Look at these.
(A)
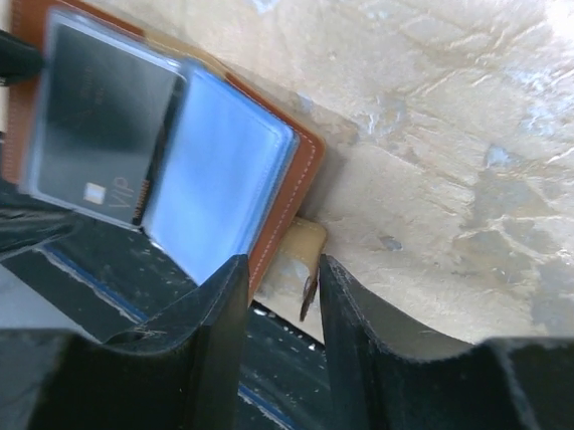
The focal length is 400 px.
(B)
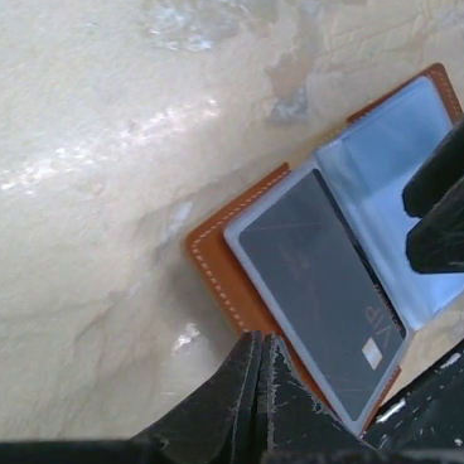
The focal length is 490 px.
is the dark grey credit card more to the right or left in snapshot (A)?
left
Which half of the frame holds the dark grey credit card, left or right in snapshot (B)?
right
